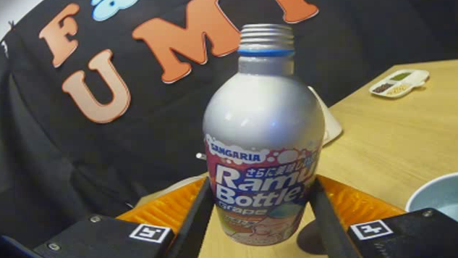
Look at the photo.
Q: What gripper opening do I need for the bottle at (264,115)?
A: 5.8 centimetres
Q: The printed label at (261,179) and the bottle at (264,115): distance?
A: 3.6 centimetres
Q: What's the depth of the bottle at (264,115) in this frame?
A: 10.1 centimetres
